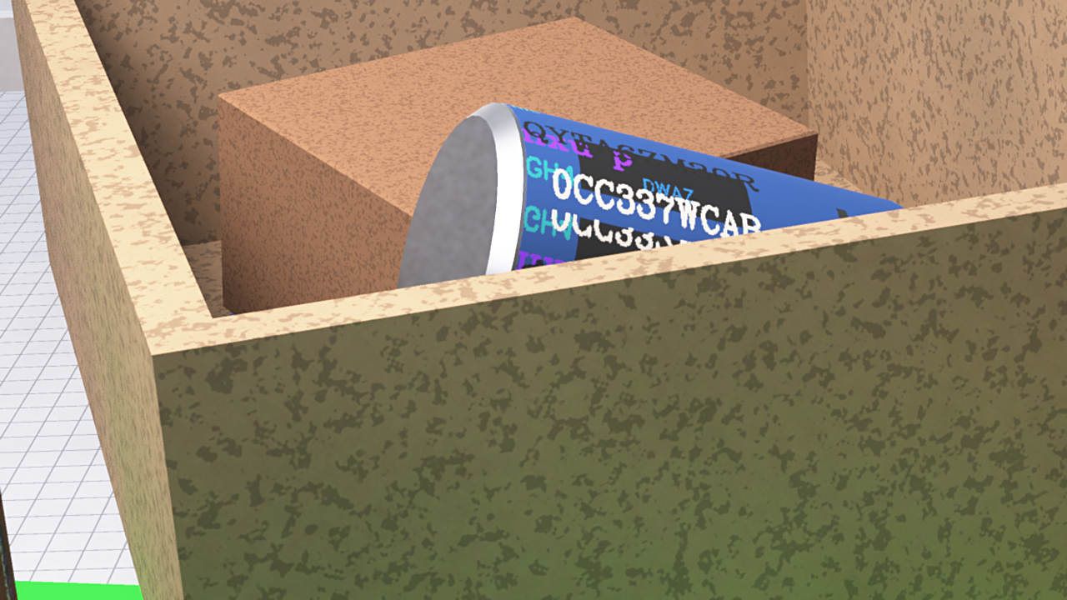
the surface at [1050, 102] ↔ the surface at [223, 286] distance: 9.8 inches
camera range to the surface at [515, 521]: 19.8 inches
the surface at [1050, 102] z-depth: 28.4 inches
sensor-to-surface at [67, 292] distance: 30.6 inches
lens-to-surface at [223, 286] distance: 27.9 inches
camera range to the surface at [283, 72]: 33.8 inches
3D distance between the surface at [515, 521] and the surface at [662, 141]: 7.3 inches
depth of the surface at [662, 141]: 26.1 inches
